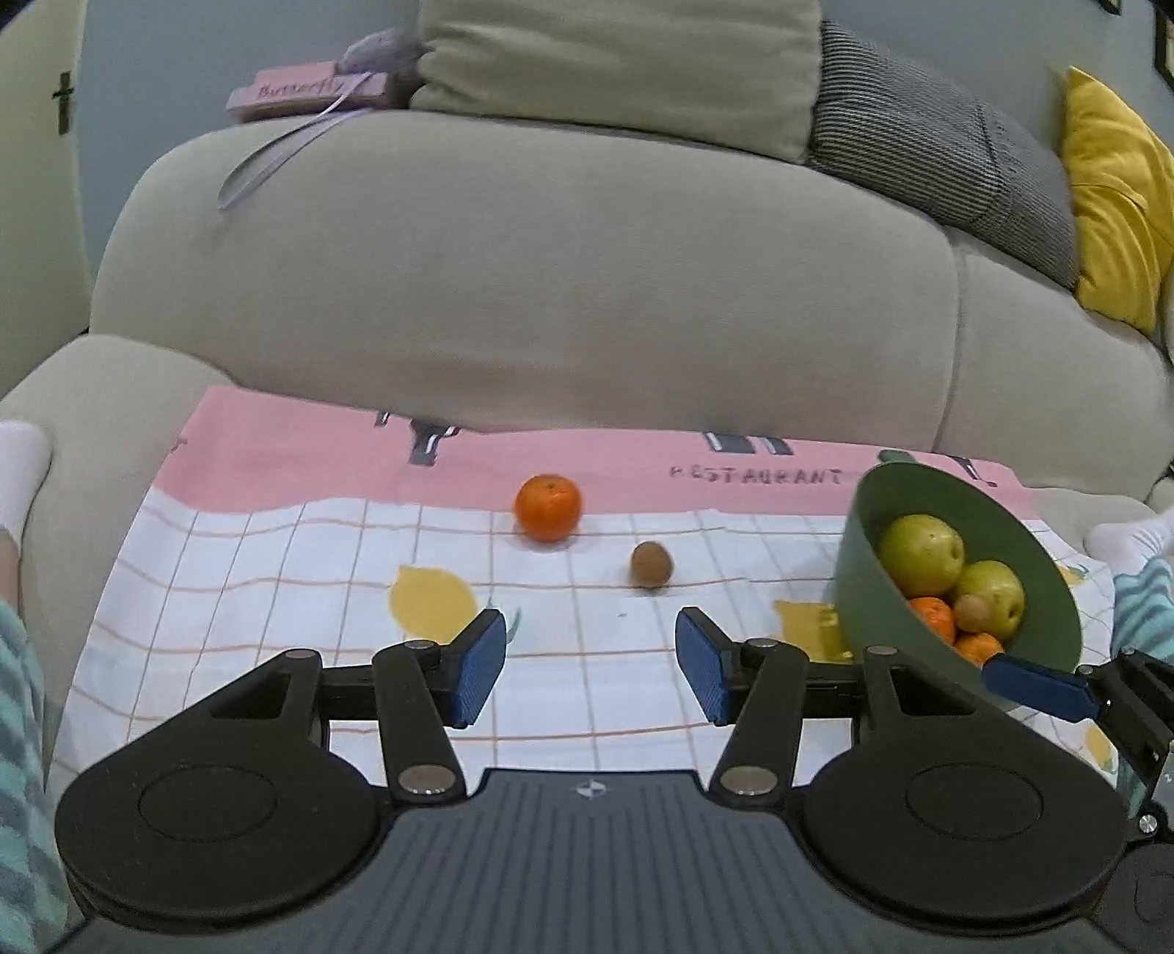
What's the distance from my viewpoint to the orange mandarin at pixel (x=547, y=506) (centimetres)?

33.9 centimetres

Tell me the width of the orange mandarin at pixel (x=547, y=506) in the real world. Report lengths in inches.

1.7 inches

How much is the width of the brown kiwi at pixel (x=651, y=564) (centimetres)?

2.7 centimetres

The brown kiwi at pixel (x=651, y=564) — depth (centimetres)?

32.3 centimetres

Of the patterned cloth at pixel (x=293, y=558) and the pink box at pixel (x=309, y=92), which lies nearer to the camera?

the patterned cloth

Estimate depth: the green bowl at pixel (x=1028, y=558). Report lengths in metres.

0.310 metres

